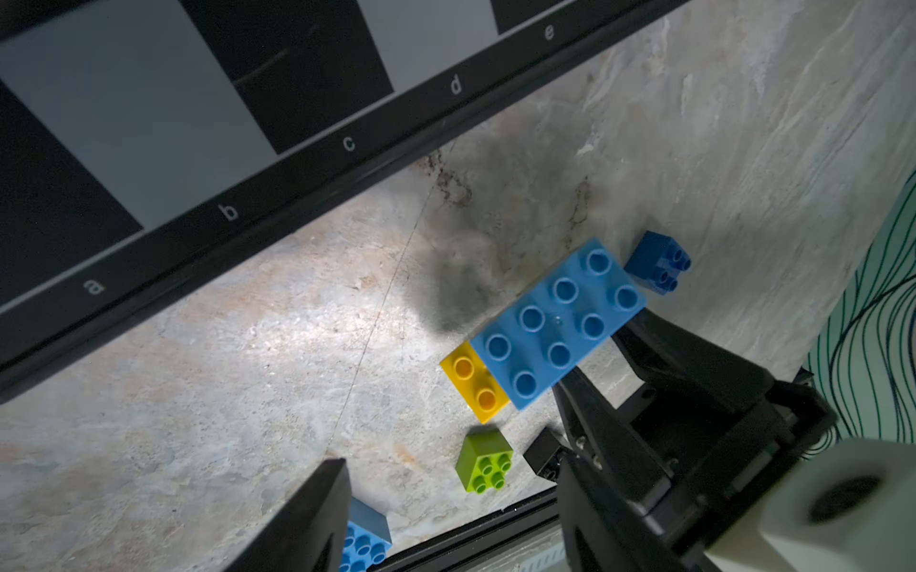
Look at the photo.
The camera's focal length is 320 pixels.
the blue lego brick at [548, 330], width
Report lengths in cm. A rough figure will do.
approximately 3 cm
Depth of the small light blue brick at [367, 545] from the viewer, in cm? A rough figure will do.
approximately 20 cm
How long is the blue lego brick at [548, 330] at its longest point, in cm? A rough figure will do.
approximately 7 cm
